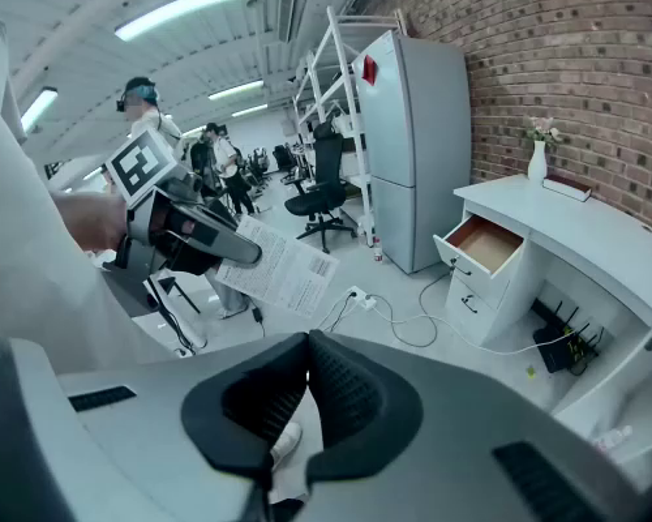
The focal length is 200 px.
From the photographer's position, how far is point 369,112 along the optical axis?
1.166 metres

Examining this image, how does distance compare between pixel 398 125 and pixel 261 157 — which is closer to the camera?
pixel 398 125

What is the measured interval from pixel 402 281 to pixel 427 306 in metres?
0.290

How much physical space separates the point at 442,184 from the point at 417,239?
41.5 centimetres

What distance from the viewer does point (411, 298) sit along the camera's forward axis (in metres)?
1.375

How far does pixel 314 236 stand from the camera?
7.747 ft

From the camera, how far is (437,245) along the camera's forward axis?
2.929 feet

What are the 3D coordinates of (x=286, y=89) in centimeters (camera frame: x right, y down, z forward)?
(-99.6, -462.0, 406.9)

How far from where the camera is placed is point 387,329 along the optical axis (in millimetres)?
1225

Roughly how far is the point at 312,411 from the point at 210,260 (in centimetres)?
105.4

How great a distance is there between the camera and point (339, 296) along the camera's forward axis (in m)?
1.530

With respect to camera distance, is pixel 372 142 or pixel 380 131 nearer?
pixel 380 131

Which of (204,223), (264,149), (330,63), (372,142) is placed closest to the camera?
(204,223)

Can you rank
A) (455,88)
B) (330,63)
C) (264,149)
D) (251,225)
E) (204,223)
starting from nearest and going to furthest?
(204,223) → (251,225) → (455,88) → (330,63) → (264,149)

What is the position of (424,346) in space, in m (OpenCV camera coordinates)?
(0.569, 0.501, 1.075)

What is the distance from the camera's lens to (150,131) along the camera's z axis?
12.5 centimetres

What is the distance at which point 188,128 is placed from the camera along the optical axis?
388.0 cm

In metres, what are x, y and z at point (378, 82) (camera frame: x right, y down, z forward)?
(0.356, -1.071, 0.911)

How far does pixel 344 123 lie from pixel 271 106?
4209 millimetres

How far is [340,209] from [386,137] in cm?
163.3

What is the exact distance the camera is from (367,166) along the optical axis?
1573 millimetres

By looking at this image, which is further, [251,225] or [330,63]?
[330,63]

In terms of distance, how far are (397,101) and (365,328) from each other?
1381mm
